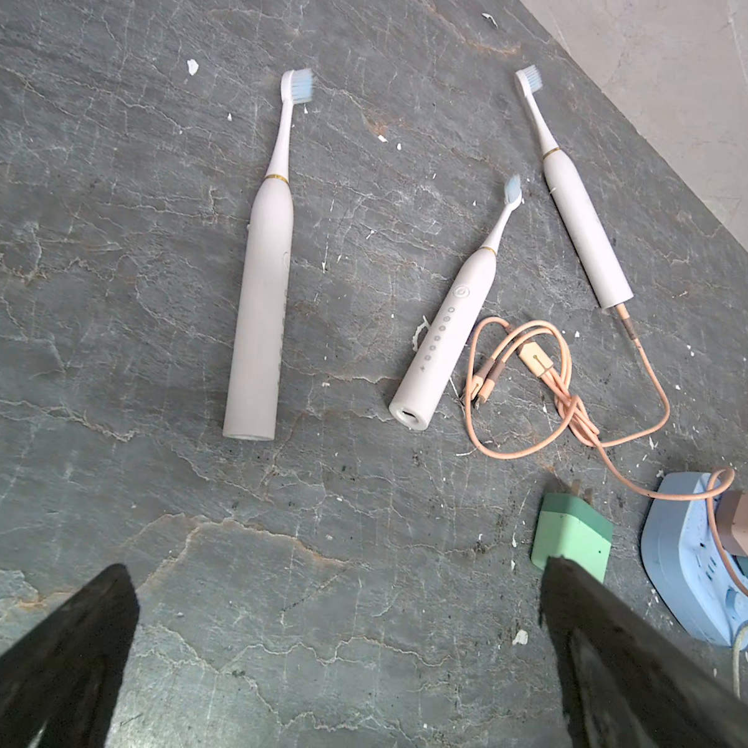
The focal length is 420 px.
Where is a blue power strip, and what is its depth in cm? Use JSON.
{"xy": [702, 596], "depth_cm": 29.4}
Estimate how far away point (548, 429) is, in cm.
31.1
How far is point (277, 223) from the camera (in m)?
0.227
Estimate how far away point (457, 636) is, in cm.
24.0
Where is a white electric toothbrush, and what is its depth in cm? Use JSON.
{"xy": [565, 182], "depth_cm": 36.1}
